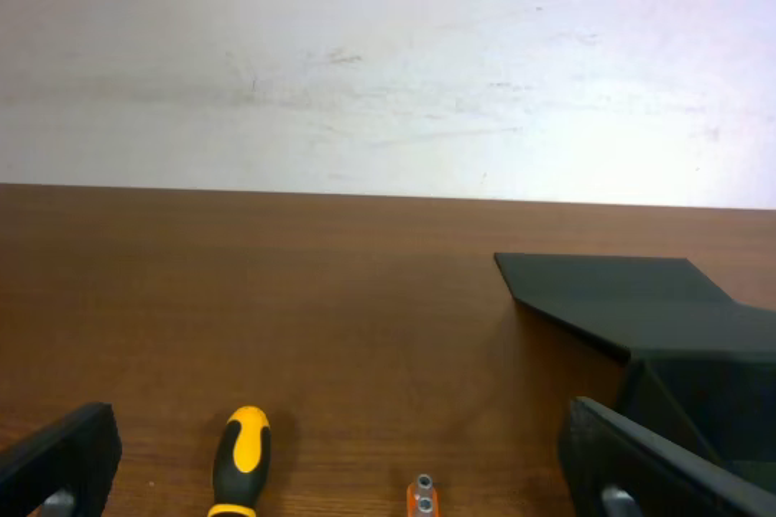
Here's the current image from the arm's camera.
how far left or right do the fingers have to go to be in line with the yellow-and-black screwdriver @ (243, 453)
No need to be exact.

0.05 meters to the left

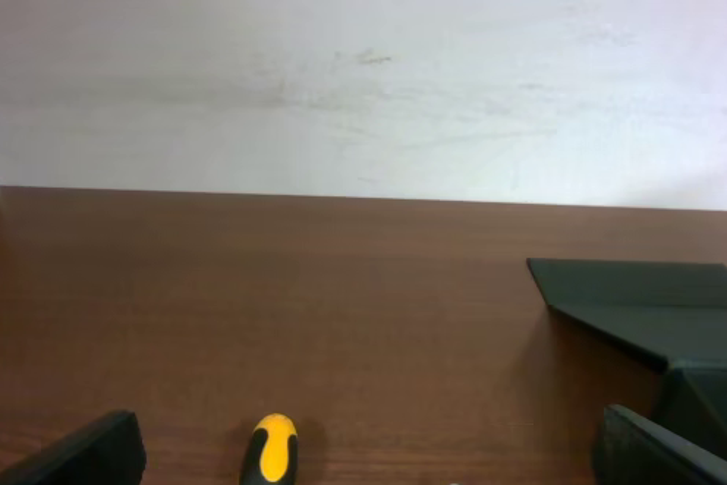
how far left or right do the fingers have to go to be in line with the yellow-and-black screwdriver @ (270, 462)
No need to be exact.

0.05 meters to the left

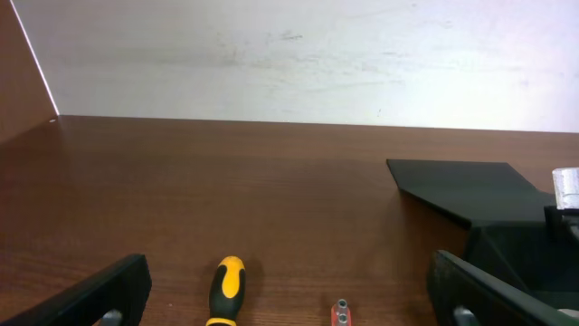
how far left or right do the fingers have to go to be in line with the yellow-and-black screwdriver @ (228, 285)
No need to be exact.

0.05 meters to the left

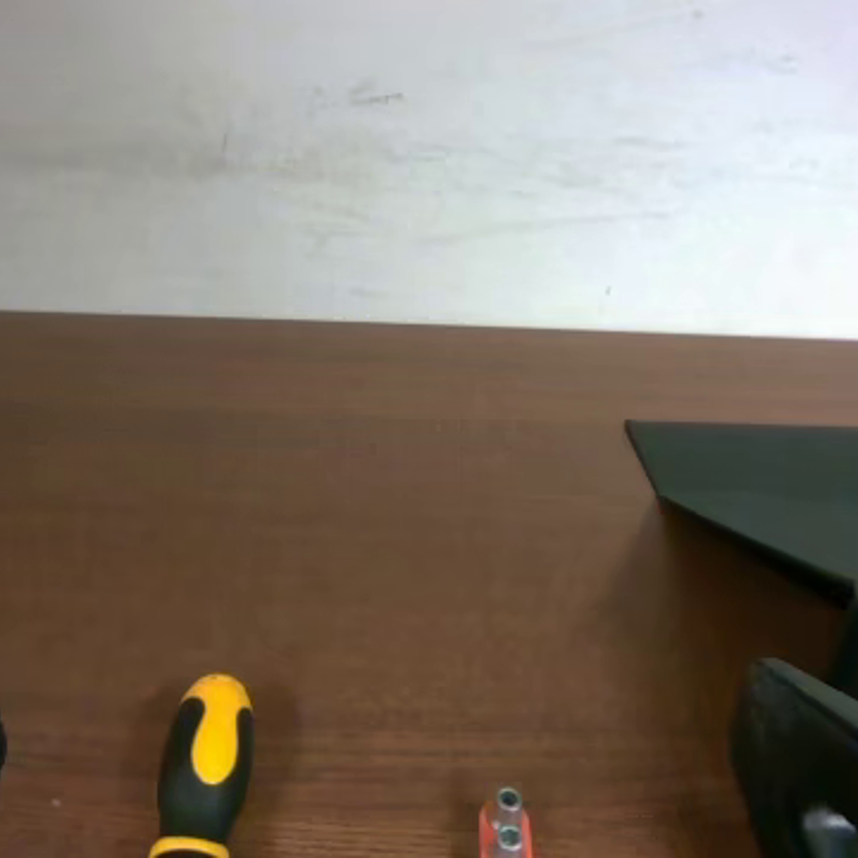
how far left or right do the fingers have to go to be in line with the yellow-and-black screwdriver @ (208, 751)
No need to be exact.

0.05 meters to the left

